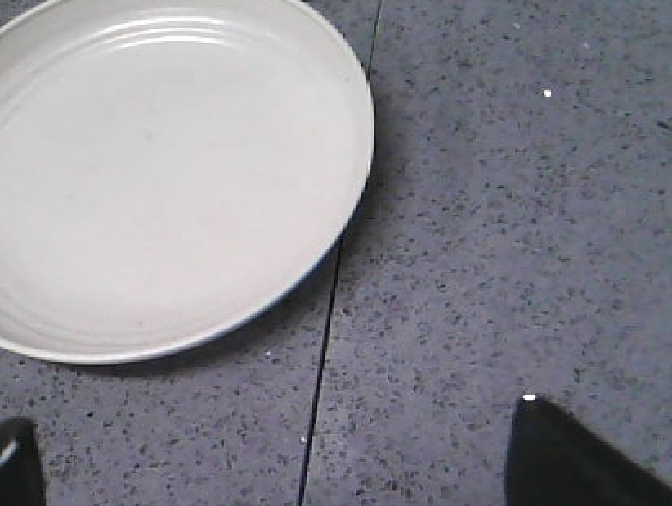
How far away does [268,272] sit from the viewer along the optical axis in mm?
302

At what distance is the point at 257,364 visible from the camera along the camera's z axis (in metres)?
0.288

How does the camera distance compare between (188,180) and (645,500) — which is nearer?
(645,500)

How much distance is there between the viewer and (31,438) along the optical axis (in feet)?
0.343

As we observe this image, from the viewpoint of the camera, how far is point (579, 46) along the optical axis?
0.355 meters

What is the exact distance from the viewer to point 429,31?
36.9 cm

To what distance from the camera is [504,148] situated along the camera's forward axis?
1.081 feet

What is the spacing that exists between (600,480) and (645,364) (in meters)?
0.199

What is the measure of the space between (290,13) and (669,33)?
162mm

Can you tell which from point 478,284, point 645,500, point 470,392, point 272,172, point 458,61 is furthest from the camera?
point 458,61

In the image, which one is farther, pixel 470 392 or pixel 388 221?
pixel 388 221

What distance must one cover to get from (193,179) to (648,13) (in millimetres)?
210

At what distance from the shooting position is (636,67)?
34.5 cm

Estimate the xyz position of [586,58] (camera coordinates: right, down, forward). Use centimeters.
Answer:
(10.6, -8.3, 35.1)

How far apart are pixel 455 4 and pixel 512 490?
0.301m

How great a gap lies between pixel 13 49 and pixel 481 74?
21.2 centimetres

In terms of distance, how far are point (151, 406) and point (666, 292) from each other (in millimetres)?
186

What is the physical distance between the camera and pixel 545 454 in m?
0.103

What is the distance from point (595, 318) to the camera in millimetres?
287

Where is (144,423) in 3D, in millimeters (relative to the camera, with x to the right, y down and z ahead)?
(-68, 60, 280)

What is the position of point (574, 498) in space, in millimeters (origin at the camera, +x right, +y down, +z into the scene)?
(27, 28, 96)

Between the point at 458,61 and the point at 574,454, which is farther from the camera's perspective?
the point at 458,61

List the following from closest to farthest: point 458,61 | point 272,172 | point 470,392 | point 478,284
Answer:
point 470,392 < point 478,284 < point 272,172 < point 458,61
